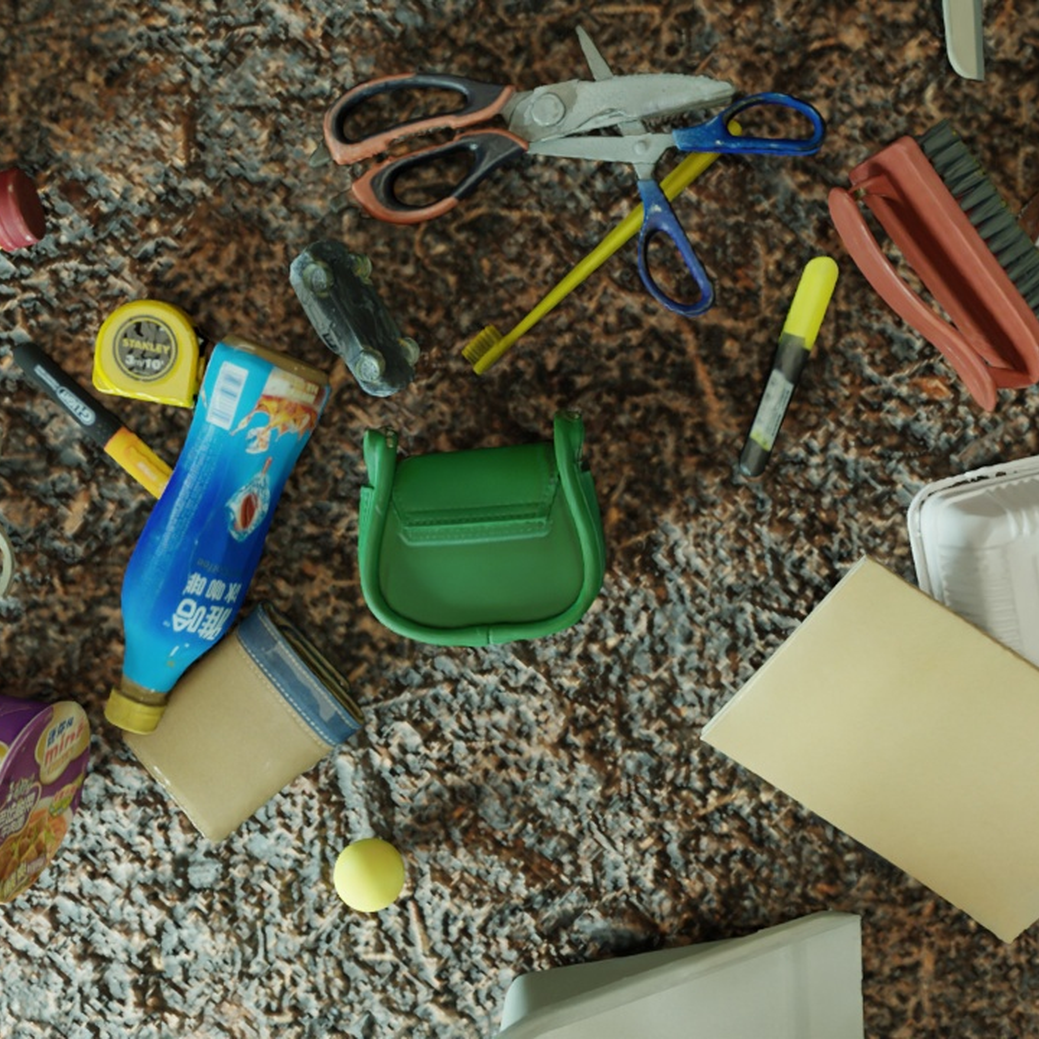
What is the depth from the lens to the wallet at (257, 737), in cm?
74.5
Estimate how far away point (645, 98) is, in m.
0.687
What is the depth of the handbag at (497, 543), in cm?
70.7
